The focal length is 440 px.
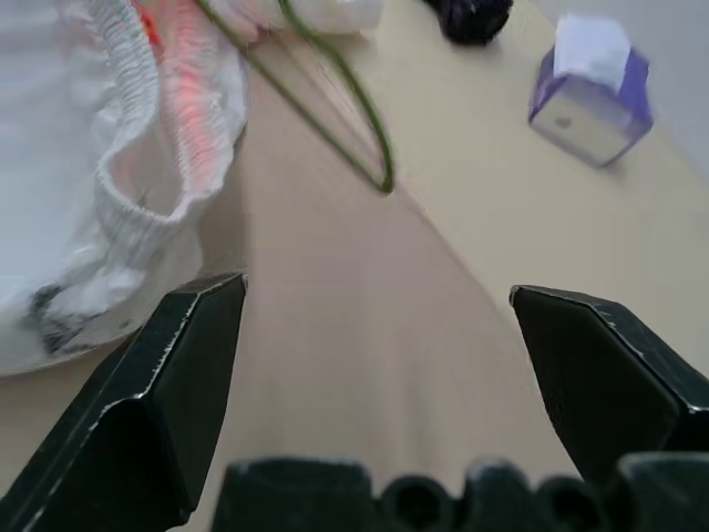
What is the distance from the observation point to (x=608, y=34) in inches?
16.65

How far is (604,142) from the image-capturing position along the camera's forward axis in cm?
41.4

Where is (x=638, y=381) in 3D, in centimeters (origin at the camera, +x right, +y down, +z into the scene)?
(4.1, 1.6, 6.2)

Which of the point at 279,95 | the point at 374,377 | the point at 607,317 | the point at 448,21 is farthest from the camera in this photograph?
the point at 448,21

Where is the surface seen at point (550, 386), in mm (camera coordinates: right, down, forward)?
(39, 24, 86)

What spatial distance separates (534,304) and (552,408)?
0.069 ft

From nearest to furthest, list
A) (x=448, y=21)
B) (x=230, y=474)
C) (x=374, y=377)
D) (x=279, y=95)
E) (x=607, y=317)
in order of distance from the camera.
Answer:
(x=230, y=474) < (x=607, y=317) < (x=374, y=377) < (x=279, y=95) < (x=448, y=21)

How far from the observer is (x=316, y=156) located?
306 mm

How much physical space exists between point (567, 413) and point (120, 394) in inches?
2.87

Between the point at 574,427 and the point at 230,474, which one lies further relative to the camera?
the point at 574,427

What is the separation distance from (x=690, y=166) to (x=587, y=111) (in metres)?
0.193

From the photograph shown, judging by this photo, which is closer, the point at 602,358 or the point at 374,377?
the point at 602,358

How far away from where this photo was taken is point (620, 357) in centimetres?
6.5

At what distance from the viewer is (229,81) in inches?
11.19

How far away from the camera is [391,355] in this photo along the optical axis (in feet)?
0.809

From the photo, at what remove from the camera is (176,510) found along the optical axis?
66 mm

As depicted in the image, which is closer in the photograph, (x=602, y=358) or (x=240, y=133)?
(x=602, y=358)

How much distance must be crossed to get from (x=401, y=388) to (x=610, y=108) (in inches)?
13.01

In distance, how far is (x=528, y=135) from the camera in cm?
41.7

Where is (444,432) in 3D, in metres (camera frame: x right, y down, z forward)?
(0.049, 0.088, 0.231)

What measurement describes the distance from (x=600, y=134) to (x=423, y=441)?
1.130ft

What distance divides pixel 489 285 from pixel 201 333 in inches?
10.28

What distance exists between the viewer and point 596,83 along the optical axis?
0.383 meters
